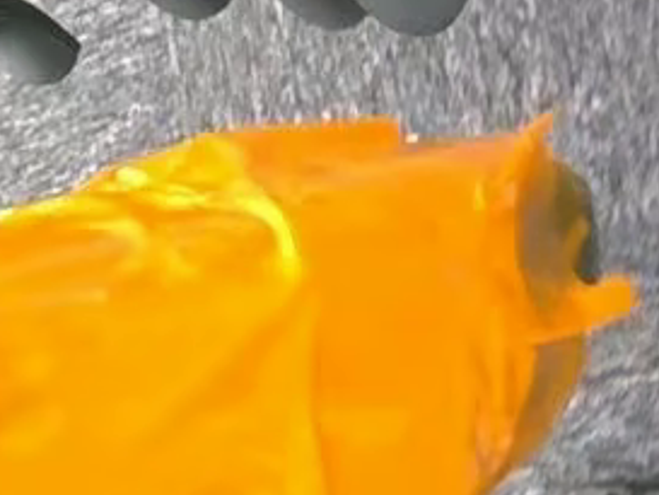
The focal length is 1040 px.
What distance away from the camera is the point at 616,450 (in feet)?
2.014

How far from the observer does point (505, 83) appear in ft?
2.101

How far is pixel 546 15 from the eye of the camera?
0.628 metres

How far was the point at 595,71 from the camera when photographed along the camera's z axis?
0.616 meters

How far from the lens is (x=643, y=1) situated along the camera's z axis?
60.3 centimetres

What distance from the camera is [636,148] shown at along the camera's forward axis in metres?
0.606

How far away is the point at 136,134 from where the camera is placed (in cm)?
77.5

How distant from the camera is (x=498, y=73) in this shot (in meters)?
0.642
